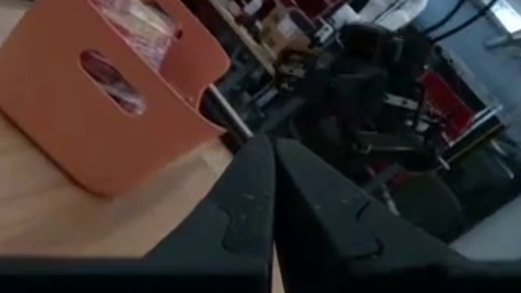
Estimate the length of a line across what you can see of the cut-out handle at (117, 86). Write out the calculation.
Physical size ~ 6.4 cm
Opposite edges: (83, 52), (142, 111)
Apparent size = sqrt((142 - 83)**2 + (111 - 52)**2) = 83 px
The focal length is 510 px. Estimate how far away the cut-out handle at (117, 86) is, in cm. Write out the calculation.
Depth = focal length * physical size / apparent size = 510 * 6.4 / 83 = 39.3 cm
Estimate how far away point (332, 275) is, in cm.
6.3
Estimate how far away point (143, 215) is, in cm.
46.4
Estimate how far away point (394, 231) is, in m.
0.06
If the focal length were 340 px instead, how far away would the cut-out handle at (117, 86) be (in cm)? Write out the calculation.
Depth = focal length * physical size / apparent size = 340 * 6.4 / 83 = 26.2 cm
